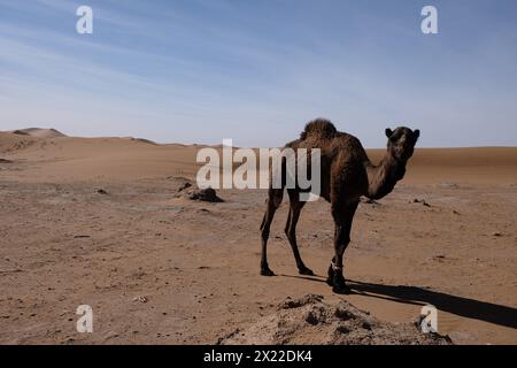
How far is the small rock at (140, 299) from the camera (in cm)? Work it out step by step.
Edges: (132, 299), (148, 299)
Actual span ≈ 21.6 cm
Apparent span = 148 - 132 = 16 px
Focal length ≈ 480 px
Distance = focal length · actual span / apparent span = 480 · 21.6 / 16 = 648.0 cm
